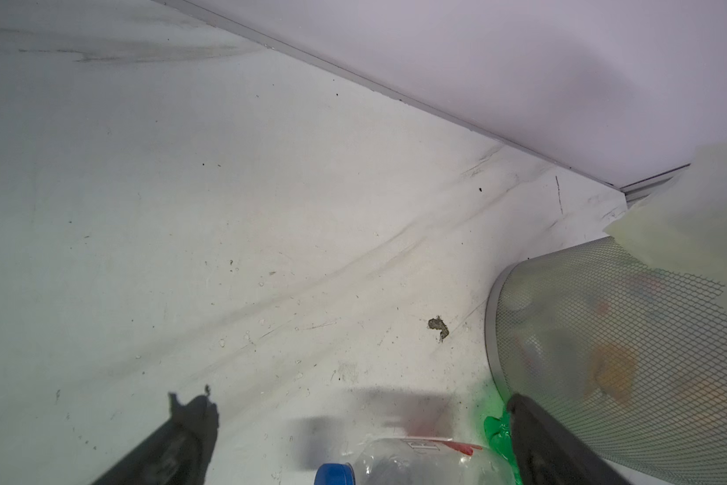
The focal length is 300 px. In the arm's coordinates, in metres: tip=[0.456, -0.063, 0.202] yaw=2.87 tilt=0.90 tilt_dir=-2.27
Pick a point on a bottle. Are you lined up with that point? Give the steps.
Bottle: pixel (380, 484)
Going straight down, the gripper lands at: (266, 375)
Offset right in the picture ≈ 0.095 m
Offset up in the picture ≈ -0.079 m
Picture right, in the arm's axes = (cos(yaw), sin(yaw)) = (cos(2.87), sin(2.87)) = (-0.963, 0.268)
Picture up, in the arm's axes = (-sin(yaw), cos(yaw)) = (-0.268, -0.963)
Move = offset right × picture right + offset up × picture up = 0.095 × (-0.963, 0.268) + (-0.079) × (-0.268, -0.963) = (-0.070, 0.102) m
Goal = tip + move = (0.456, -0.063) + (-0.070, 0.102) = (0.386, 0.039) m
Length of the move = √((-0.070)² + 0.102²) = 0.124 m
Lined up (within 0.02 m)? 0.124 ≥ 0.02, so no
